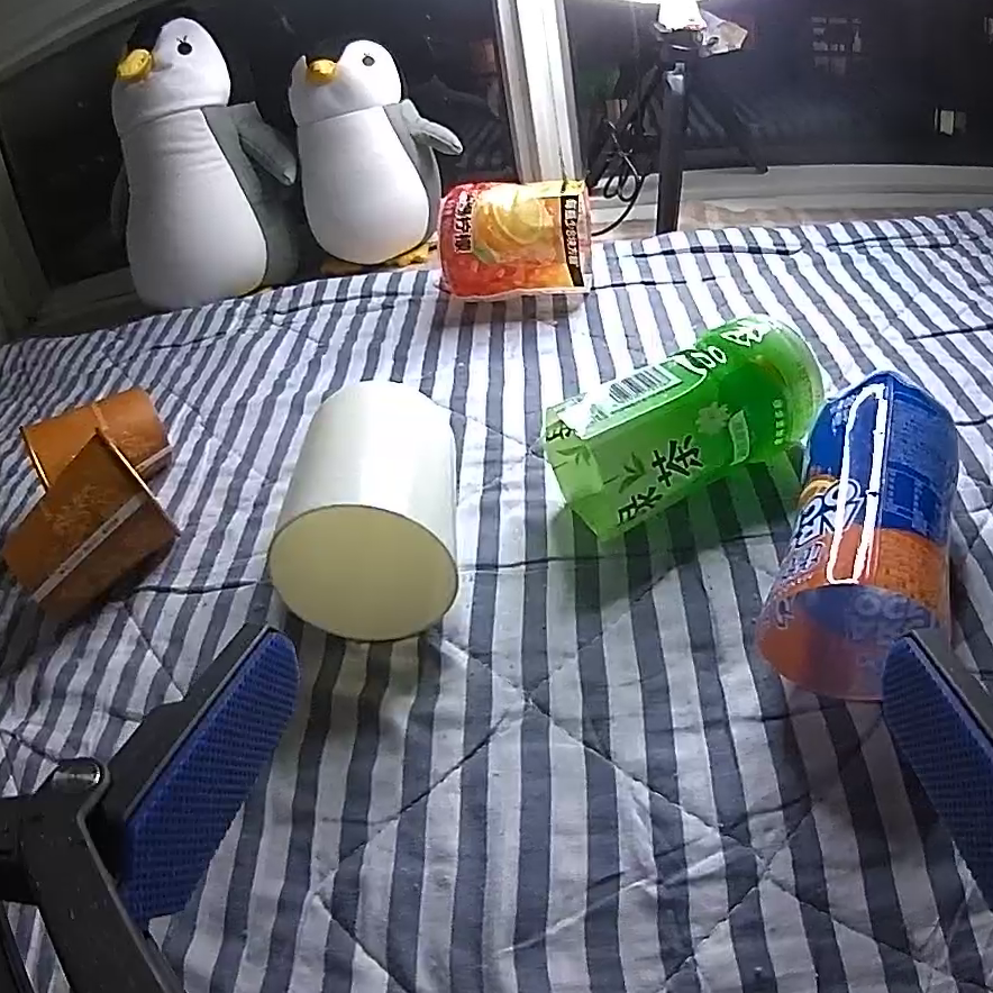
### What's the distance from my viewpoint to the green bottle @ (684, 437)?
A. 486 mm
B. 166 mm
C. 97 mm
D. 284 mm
D.

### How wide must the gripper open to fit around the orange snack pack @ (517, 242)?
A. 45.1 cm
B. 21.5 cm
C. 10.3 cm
C.

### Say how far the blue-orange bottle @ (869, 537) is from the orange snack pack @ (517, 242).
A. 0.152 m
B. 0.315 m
B.

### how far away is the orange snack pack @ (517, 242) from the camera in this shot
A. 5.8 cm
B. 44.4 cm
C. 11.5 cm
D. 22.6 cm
B.

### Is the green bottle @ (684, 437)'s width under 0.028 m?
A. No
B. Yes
A.

